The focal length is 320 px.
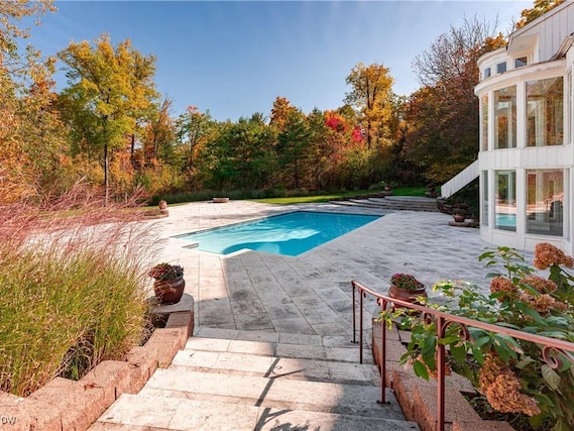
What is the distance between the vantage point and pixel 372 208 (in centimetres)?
1798

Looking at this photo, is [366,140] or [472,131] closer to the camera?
[472,131]

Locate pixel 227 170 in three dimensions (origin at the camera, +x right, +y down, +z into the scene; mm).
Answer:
(-4707, -3587, 25480)

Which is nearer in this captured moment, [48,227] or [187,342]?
[48,227]

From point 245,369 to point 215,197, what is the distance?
21.3m

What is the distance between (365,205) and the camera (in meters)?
18.7

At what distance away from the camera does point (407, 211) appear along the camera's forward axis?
16.5 metres

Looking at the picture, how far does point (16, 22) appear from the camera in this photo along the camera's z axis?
9.51 metres

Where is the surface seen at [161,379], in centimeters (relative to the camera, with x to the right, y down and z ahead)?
(-103, 135, 266)

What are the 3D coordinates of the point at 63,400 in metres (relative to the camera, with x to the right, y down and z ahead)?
(-1.24, 1.02, 1.77)

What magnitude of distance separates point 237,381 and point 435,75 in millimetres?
18833

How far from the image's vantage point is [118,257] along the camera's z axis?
3067mm

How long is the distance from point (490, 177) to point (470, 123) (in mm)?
6681

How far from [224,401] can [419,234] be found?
929 cm

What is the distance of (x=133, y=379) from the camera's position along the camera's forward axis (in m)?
2.41

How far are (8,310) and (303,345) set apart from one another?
8.66 feet

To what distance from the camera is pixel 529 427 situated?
5.26 ft

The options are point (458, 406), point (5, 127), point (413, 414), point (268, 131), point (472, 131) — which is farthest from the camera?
point (268, 131)

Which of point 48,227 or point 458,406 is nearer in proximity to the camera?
point 458,406

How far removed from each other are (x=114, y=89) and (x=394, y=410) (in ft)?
65.7

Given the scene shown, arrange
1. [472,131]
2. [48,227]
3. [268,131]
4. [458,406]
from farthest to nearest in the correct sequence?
[268,131] → [472,131] → [48,227] → [458,406]

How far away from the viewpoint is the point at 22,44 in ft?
33.3

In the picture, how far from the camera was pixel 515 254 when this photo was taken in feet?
6.91
